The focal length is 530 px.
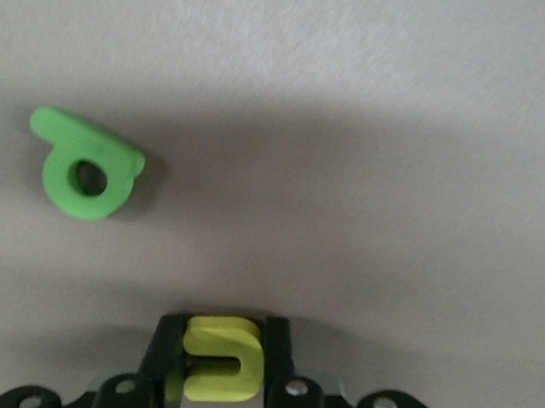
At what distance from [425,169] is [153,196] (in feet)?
0.26

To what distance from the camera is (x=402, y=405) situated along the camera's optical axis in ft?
0.37

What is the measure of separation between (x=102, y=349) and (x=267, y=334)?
0.178 feet

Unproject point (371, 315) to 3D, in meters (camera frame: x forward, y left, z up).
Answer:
(0.162, -0.030, -0.033)

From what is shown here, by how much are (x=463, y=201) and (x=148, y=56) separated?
101 mm

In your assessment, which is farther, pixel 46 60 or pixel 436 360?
pixel 436 360

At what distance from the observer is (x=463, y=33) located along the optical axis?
0.14 metres

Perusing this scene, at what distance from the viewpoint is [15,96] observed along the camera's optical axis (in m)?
0.15

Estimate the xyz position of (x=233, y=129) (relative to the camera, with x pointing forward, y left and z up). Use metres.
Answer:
(0.149, 0.011, 0.022)

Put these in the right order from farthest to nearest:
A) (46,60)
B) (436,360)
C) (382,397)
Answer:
(436,360) > (46,60) > (382,397)

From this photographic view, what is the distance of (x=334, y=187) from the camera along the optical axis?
0.15m

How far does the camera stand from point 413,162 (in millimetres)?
152

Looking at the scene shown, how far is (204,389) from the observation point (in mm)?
157

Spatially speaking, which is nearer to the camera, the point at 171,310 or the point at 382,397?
the point at 382,397

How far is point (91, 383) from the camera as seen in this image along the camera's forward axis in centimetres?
16.6

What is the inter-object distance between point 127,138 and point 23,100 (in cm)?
3.2

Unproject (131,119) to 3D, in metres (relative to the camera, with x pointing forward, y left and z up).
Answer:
(0.148, 0.041, 0.024)

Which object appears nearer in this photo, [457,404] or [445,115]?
[445,115]

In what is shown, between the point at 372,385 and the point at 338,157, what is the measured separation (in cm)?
7.3

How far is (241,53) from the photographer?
145mm

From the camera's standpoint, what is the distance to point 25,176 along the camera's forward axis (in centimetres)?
15.2

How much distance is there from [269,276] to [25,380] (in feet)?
0.28

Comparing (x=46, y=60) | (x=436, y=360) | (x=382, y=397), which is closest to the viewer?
(x=382, y=397)
